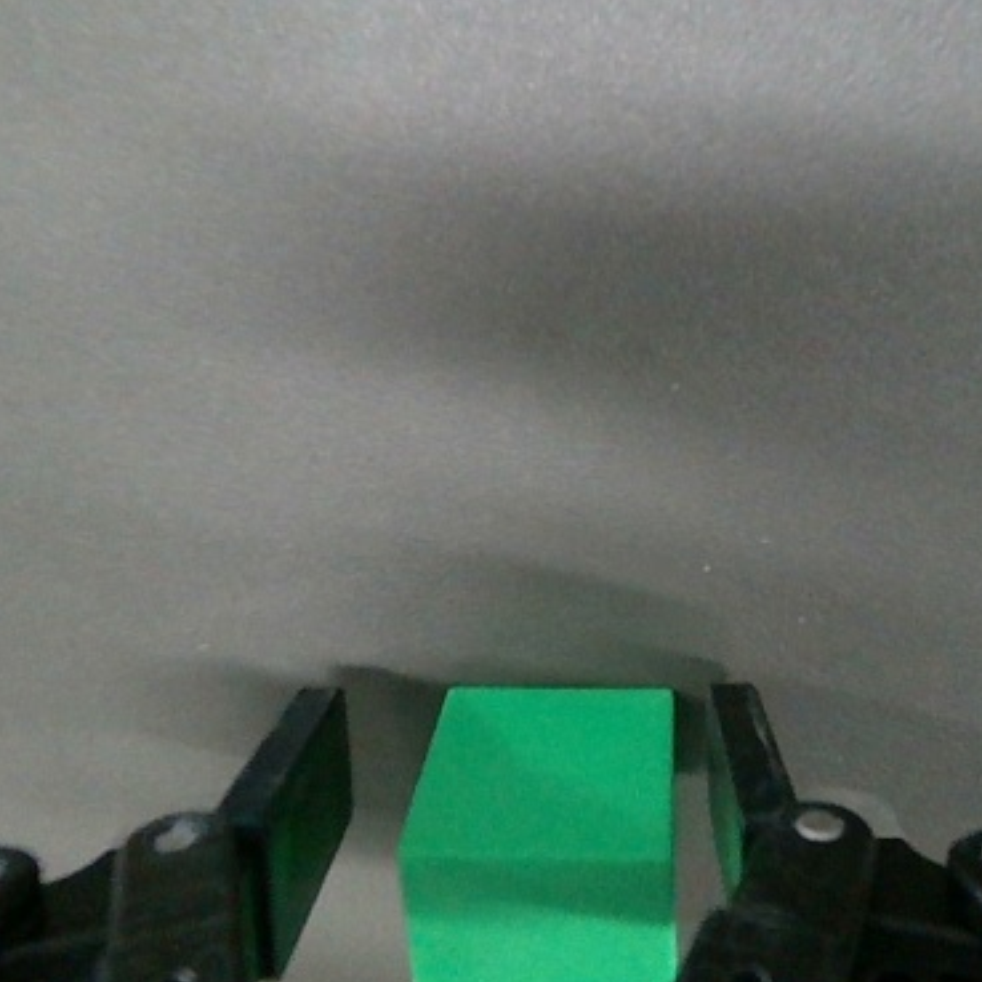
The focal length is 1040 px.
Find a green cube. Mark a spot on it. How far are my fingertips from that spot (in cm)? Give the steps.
Where the fingertips would meet: at (529, 782), depth ≈ 16.4 cm
Green cube: at (538, 844), depth ≈ 12.8 cm
Ahead = object depth − fingertip depth = 12.8 − 16.4 = -3.6 cm
Right of the fingertips ≈ 0.4 cm
Down from the fingertips ≈ -0.6 cm
Total distance = √(ahead² + right² + down²) = √((-3.6)² + 0.4² + (-0.6)²) = 3.7 cm
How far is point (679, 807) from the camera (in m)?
0.161
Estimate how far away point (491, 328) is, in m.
0.137
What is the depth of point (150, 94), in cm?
13.1
